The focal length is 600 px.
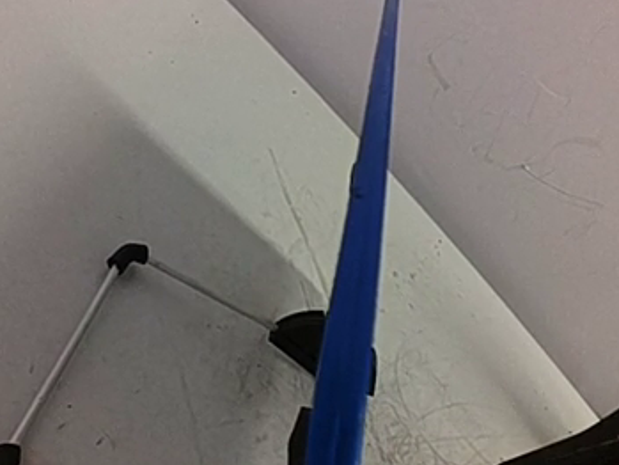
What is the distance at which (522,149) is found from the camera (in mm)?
626

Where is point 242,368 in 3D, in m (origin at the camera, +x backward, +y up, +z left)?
(-0.332, -0.076, 0.038)

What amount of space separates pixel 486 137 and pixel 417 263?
0.181 metres

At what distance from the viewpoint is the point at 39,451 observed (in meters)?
0.223

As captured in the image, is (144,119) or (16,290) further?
(144,119)

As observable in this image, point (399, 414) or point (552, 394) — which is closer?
point (399, 414)

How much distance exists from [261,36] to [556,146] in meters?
0.364

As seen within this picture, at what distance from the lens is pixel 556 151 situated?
1.999 feet

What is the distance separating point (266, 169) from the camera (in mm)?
498

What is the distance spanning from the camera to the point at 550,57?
592 mm

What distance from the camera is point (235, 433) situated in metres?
0.297

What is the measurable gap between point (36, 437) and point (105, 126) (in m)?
0.233

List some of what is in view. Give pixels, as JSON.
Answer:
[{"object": "wire stand", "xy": [66, 364]}]

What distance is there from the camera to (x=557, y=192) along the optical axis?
24.27 inches

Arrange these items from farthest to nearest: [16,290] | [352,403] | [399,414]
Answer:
[399,414]
[16,290]
[352,403]

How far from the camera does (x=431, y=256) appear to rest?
597 millimetres

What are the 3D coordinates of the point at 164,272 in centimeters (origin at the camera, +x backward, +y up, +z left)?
(-34.3, -2.3, 8.4)

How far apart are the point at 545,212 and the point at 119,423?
51.6 cm
